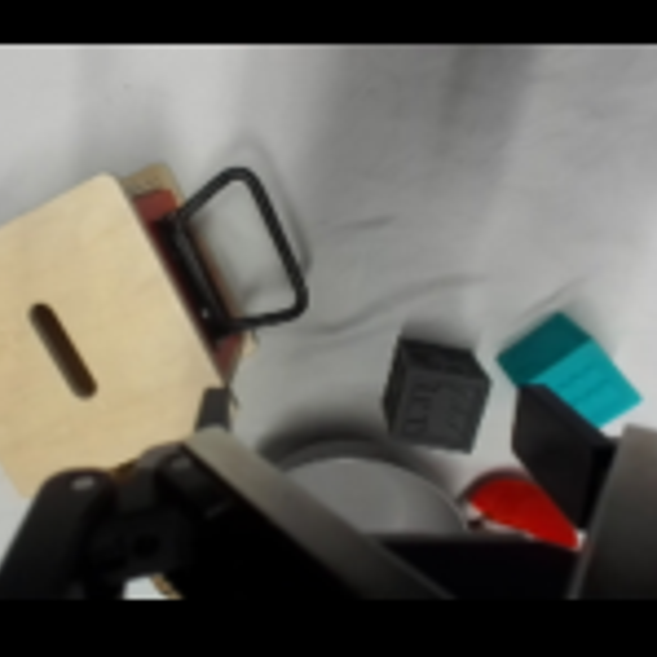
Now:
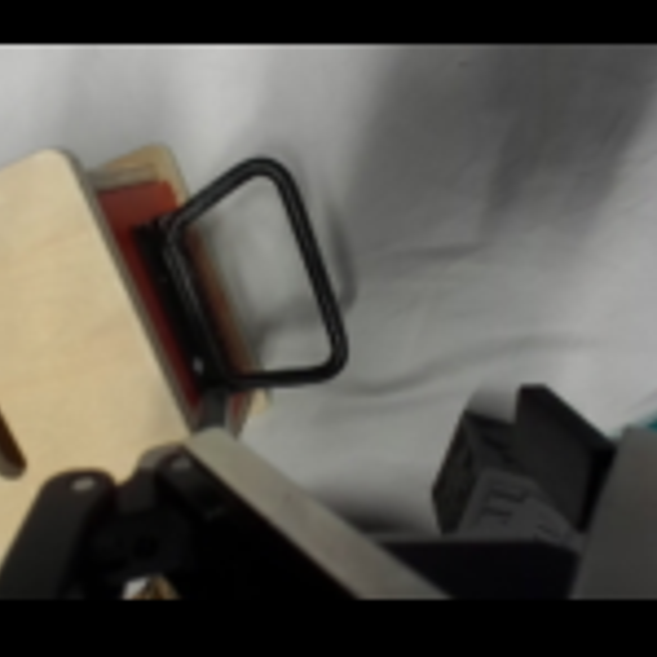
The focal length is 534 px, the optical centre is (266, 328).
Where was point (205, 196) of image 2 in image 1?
[198, 197]
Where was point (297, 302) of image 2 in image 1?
[269, 269]
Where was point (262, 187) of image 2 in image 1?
[237, 188]
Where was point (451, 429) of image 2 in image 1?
[390, 353]
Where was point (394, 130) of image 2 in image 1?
[327, 138]
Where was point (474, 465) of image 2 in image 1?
[404, 370]
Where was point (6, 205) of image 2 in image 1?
[76, 211]
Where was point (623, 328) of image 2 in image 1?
[501, 265]
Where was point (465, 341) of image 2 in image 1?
[393, 286]
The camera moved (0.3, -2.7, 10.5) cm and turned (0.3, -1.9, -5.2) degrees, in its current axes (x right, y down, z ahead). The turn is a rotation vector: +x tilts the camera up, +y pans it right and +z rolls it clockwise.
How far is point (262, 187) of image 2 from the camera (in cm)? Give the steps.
In image 1: (237, 188)
Lens distortion: small
Corrected for the turn = (237, 188) rotated by (-0.3, 1.9, 5.2) degrees = (267, 190)
Disparity in x = 267 - 262 = 5 px, too small to triangulate
Depth by eye ~ 27.0 cm
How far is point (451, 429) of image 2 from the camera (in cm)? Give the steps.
In image 1: (390, 353)
Lens distortion: small
Corrected for the turn = (390, 353) rotated by (-0.3, 1.9, 5.2) degrees = (406, 368)
Disparity in y = 368 - 429 = -61 px
Pixels from centre = 368 - 328 = 40 px
Depth = (focal length * move down - pixels from centre * move ahead) / disparity = (534 * (-2.7) - 40 * 10.5) / (-61) = (-1441.8 - 420) / (-61) = -1861.8 / (-61) = 30.5 cm
